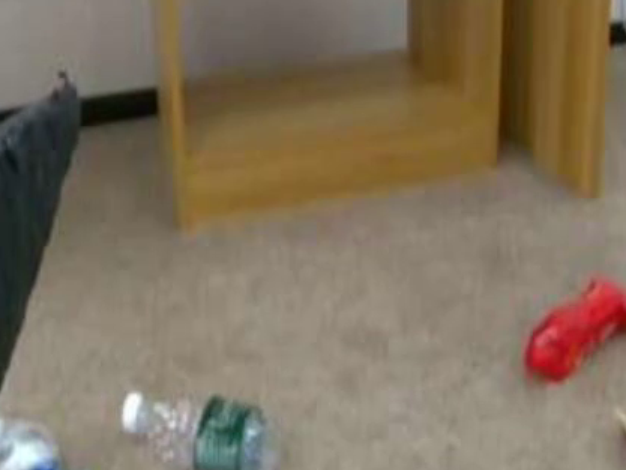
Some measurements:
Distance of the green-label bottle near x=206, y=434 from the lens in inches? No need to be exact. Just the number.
30

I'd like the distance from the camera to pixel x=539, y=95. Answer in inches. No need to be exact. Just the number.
51

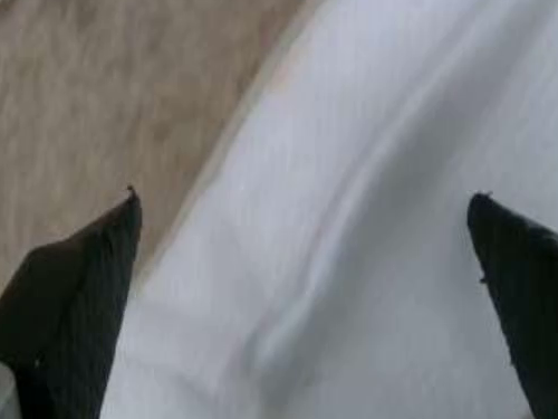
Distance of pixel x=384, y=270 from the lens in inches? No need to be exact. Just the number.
5

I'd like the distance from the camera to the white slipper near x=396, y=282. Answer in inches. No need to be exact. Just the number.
5

